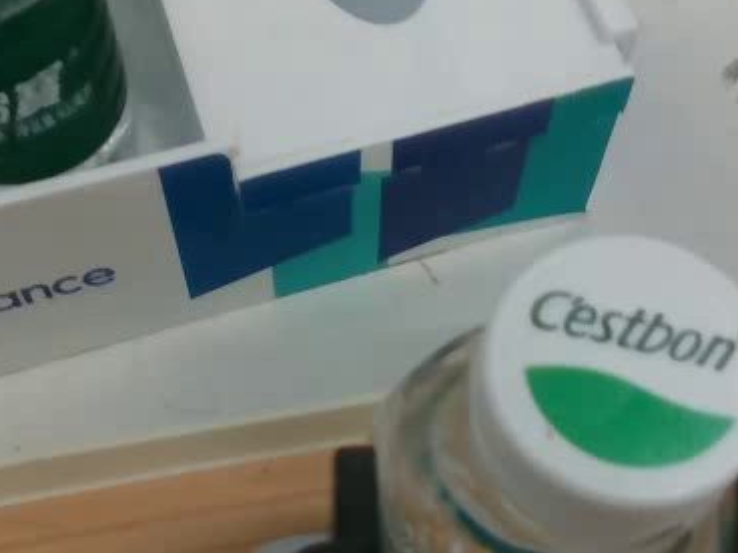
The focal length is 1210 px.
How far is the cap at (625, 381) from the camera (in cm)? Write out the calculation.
Actual size: about 3.7 cm
Opposite edges: (509, 497), (728, 279)
Size in pixels = sqrt((728 - 509)^2 + (497 - 279)^2) = 309 px
Depth = focal length * actual size / size in pixels = 1210 * 3.7 / 309 = 14.5 cm
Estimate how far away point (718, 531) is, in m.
0.170
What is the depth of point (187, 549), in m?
0.309
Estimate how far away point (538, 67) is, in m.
0.298
